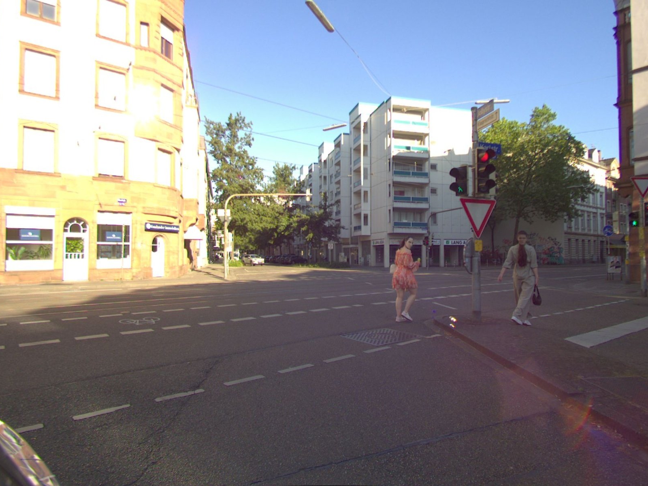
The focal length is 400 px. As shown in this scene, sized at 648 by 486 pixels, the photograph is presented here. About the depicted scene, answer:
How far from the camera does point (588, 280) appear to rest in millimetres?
22351

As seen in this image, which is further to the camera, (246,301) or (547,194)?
(547,194)

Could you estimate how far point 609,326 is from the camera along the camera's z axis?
8.03 metres

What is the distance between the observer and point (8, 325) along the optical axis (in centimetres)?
824

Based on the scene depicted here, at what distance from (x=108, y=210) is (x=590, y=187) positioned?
54803 millimetres

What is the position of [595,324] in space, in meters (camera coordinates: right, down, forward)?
(5.64, 1.65, 8.25)

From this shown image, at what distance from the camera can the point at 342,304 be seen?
11456 millimetres

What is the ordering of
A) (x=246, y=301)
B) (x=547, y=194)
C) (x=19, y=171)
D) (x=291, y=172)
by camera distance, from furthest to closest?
(x=291, y=172)
(x=547, y=194)
(x=19, y=171)
(x=246, y=301)

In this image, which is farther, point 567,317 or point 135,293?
point 135,293

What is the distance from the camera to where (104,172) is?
21003 mm

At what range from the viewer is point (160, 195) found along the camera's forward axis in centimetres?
2259

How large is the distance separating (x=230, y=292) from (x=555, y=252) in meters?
52.3

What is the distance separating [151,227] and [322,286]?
10246 mm

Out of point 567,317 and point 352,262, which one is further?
point 352,262

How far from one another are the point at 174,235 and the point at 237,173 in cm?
3076

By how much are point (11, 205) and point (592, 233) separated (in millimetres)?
68446

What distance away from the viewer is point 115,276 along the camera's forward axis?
20933 millimetres

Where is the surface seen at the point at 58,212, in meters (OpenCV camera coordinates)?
(-12.65, -1.44, 19.63)

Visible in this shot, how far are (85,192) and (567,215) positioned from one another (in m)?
56.5

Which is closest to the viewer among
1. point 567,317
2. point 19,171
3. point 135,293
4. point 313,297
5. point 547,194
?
point 567,317

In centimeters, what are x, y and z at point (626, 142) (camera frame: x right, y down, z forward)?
(1518, -489, 1983)

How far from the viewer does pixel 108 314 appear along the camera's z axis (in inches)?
391

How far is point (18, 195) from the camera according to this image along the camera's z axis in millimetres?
18732
